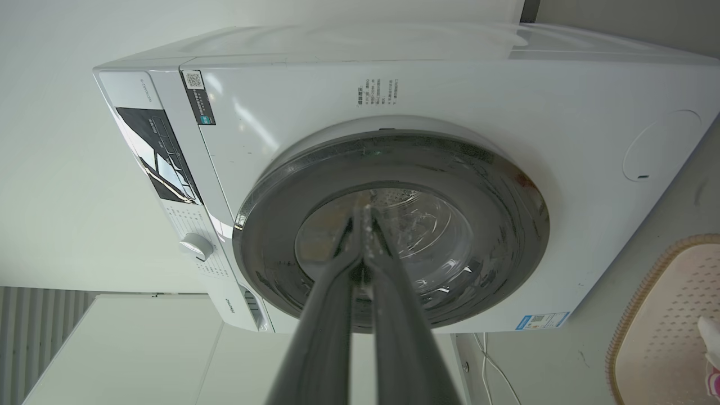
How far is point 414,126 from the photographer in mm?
310

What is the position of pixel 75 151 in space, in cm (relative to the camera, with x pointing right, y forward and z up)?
(-115.2, 106.9, 19.3)

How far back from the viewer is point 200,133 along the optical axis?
1.209 feet

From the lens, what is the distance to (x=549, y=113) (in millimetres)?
345

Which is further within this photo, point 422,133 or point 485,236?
point 485,236

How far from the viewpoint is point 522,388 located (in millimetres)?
923

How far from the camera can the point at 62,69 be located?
0.892 m

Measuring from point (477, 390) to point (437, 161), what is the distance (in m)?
1.449

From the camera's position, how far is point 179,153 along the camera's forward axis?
393mm

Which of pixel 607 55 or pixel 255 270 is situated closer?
pixel 607 55

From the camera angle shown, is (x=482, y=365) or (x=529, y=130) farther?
(x=482, y=365)

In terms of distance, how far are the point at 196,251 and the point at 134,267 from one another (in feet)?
4.605

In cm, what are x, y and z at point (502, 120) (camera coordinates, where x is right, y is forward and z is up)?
(18.3, 34.8, 10.0)

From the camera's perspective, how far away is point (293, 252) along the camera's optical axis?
0.475 meters

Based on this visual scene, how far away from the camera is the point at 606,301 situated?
58.2cm

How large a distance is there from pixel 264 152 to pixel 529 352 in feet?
3.371

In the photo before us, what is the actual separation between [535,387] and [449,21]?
117.9 centimetres
